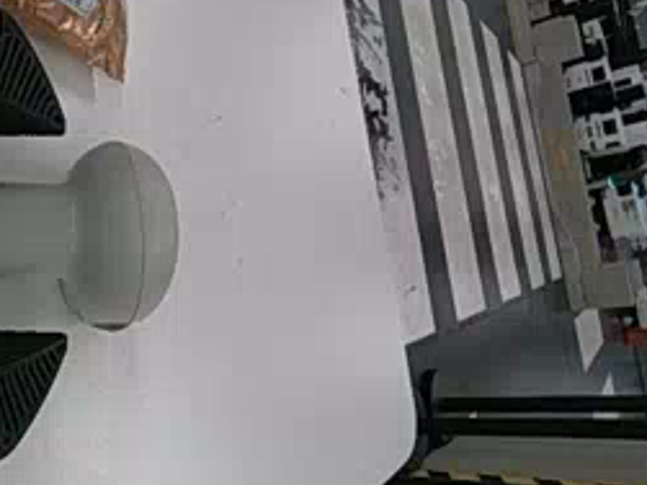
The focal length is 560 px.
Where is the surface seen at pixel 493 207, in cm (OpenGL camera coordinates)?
(115.7, 24.4, -404.0)

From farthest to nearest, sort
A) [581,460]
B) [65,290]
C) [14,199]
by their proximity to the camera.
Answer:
[581,460] → [65,290] → [14,199]

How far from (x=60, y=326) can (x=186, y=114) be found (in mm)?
143

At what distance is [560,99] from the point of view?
23.403 ft

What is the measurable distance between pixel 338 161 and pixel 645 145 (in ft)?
32.405

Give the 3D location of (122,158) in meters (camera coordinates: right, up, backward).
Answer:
(-0.080, 0.034, -0.215)

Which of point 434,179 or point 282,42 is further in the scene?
point 434,179

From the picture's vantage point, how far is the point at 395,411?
47.8 cm

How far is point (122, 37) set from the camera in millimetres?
249

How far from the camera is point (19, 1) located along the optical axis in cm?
20.1

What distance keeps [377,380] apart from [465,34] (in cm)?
421.2

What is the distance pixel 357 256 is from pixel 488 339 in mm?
3123

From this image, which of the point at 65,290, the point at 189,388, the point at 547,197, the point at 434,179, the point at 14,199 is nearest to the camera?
the point at 14,199

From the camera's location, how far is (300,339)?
375mm

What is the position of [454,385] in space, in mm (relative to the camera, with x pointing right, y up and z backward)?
(619, -686, -2803)

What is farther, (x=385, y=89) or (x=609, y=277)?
(x=609, y=277)

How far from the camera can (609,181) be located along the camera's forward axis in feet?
26.827

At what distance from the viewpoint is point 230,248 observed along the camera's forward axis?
327mm

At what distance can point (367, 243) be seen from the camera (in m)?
0.482

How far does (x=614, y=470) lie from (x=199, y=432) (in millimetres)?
2177

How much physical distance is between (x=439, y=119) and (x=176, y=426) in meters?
3.217

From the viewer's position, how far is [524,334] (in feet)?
13.601

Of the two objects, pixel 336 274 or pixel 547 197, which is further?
pixel 547 197
